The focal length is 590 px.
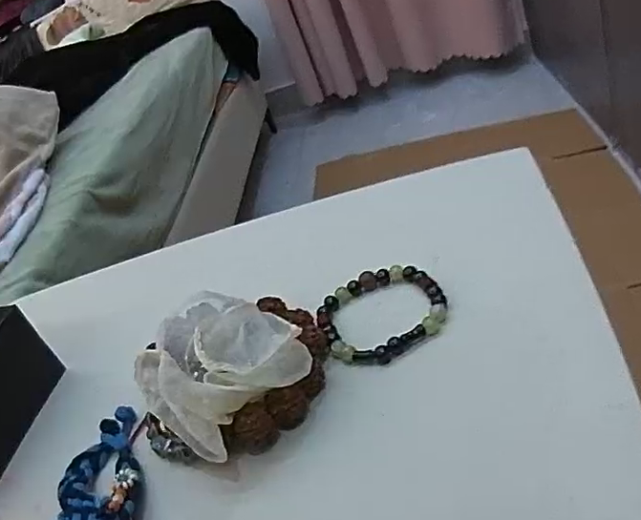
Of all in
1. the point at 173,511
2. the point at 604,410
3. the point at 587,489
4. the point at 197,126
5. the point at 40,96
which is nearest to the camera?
the point at 587,489

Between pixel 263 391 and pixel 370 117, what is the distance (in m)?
1.526

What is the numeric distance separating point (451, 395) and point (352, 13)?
1.571 meters

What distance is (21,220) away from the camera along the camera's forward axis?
2.124 feet

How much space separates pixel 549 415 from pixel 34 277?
524 mm

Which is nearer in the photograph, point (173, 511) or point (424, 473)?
point (424, 473)

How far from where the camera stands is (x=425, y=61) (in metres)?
1.708

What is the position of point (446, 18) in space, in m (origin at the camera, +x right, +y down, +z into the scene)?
(0.356, -0.734, 1.625)

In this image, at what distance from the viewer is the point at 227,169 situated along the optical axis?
125.3 cm

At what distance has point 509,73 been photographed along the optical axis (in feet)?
5.495

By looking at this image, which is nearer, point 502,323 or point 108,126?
point 502,323

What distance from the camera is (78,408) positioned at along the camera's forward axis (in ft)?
1.064

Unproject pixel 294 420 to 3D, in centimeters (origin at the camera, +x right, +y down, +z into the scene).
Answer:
(-1.2, 7.0, 25.1)

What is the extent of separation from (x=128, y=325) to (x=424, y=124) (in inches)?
51.36

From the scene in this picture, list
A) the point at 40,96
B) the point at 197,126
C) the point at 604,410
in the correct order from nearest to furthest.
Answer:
1. the point at 604,410
2. the point at 40,96
3. the point at 197,126

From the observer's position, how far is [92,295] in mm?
430

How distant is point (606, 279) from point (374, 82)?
3.471 feet

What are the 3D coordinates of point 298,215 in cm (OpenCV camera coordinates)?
(-1.5, -3.1, 40.7)

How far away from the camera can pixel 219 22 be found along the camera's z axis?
4.554ft

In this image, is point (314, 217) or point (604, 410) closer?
point (604, 410)

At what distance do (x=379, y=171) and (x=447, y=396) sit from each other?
3.932 ft

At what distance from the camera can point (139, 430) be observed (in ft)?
0.950

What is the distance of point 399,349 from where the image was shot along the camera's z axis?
266mm
